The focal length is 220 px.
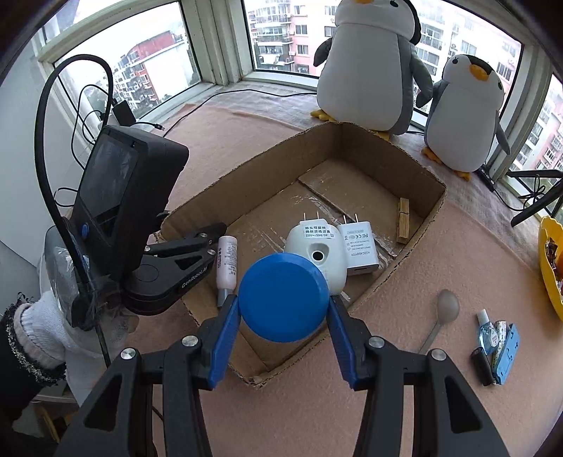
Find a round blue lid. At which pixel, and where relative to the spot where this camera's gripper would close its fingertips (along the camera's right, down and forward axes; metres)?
(283,297), offset (-0.001, -0.009, -0.019)

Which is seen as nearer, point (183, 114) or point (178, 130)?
point (178, 130)

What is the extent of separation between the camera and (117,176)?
0.281 feet

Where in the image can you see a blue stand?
[507,355]

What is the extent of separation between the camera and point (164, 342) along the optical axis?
19.2 centimetres

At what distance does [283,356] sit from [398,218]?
0.649 ft

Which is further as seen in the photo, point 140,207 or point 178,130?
point 178,130

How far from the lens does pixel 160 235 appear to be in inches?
7.22

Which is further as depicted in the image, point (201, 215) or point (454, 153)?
point (454, 153)

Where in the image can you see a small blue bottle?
(487, 332)

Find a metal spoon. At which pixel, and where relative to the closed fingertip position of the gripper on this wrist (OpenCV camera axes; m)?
(443, 313), offset (0.171, 0.037, 0.047)

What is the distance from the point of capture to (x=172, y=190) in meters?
0.298

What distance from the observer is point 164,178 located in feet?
0.328

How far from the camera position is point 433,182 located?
0.189m

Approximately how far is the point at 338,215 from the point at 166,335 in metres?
0.235

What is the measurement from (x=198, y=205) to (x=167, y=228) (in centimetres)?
4.0

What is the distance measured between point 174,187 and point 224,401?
0.979 ft

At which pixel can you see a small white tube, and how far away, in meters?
(225,264), 0.202 meters

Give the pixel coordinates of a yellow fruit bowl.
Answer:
(545, 266)

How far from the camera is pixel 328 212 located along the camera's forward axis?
24.6cm

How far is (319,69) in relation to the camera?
399mm

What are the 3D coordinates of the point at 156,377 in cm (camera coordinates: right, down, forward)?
(-4.8, 5.1, 6.1)

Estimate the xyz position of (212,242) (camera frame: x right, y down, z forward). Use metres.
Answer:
(-0.071, -0.002, 0.212)
